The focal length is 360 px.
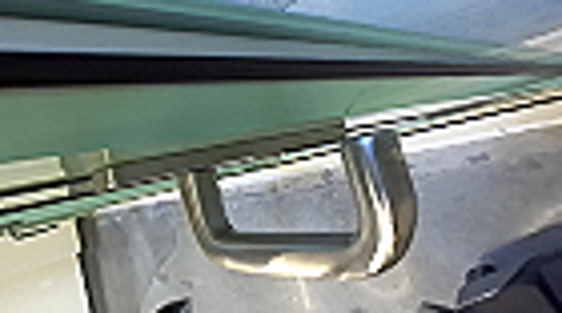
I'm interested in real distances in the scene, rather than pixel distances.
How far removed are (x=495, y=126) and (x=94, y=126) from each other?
1096 millimetres

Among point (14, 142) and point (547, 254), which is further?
point (547, 254)

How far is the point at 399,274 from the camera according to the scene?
1.300m

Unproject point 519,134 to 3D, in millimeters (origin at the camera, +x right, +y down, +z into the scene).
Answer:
(620, -59, 988)

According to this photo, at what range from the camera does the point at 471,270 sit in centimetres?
107.6

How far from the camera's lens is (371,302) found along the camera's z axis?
1.413m

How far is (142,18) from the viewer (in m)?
0.126

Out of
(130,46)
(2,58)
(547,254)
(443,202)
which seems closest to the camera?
(2,58)

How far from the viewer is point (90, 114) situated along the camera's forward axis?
0.438 feet

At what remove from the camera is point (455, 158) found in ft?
3.648

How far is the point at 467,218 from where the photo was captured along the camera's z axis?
3.669 ft

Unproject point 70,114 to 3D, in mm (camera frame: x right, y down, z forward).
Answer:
(-77, -15, 128)

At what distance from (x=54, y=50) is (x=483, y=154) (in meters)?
1.145

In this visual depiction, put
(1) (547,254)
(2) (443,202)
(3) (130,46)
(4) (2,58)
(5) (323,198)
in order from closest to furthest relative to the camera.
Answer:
(4) (2,58)
(3) (130,46)
(1) (547,254)
(2) (443,202)
(5) (323,198)

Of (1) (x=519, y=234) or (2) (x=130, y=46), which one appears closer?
(2) (x=130, y=46)

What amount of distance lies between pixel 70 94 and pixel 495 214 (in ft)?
3.848

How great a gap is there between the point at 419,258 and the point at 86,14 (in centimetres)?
130.3

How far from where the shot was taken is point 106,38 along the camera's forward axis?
0.114 meters

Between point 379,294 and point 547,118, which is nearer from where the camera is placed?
point 547,118

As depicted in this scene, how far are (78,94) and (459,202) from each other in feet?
3.881

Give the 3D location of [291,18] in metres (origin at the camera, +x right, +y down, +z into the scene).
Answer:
(0.005, -0.066, 0.172)

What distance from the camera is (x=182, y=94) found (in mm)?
142

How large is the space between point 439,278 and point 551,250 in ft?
1.362
